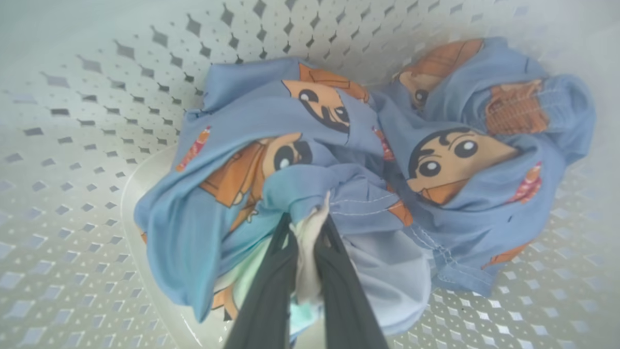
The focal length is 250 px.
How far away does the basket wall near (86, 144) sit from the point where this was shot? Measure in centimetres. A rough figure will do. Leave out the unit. 11
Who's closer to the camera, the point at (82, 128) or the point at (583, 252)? point at (82, 128)
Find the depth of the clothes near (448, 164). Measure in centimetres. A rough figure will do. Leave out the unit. 12
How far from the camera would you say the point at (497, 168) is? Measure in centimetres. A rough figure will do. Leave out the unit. 11
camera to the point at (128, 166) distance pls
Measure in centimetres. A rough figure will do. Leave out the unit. 14
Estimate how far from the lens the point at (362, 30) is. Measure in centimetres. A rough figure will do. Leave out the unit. 12
